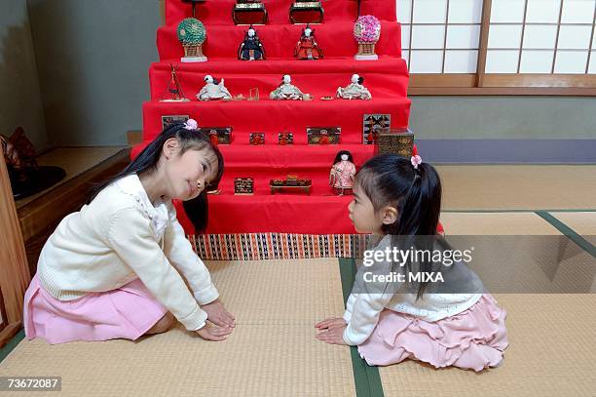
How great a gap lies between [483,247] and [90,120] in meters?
3.66

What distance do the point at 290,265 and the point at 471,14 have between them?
3246 millimetres

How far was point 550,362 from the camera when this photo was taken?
158cm

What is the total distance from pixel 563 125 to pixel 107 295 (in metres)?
4.24

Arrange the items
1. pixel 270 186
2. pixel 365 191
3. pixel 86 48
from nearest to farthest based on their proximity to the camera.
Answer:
pixel 365 191 < pixel 270 186 < pixel 86 48

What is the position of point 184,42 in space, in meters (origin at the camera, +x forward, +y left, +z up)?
(2.79, 0.71, 0.97)

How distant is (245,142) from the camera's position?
268cm

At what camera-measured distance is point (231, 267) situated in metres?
2.31

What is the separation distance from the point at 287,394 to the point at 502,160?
11.9 ft

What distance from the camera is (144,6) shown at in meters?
3.97

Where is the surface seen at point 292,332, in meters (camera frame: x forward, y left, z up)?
(1.77, 0.02, -0.53)

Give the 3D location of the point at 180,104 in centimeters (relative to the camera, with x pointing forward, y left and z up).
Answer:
(262, 69, 55)

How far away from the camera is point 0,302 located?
5.81 ft

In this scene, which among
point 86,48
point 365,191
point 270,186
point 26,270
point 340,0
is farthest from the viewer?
point 86,48

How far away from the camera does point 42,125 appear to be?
424 centimetres

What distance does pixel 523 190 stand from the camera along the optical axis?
3.49m

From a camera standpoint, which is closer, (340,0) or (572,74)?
(340,0)

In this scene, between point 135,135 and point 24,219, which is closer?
point 24,219

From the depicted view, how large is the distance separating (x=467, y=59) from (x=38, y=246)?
12.9 ft

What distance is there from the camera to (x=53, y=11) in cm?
400

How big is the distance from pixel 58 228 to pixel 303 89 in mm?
1653

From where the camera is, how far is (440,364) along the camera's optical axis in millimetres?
1535

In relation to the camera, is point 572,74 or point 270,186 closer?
point 270,186
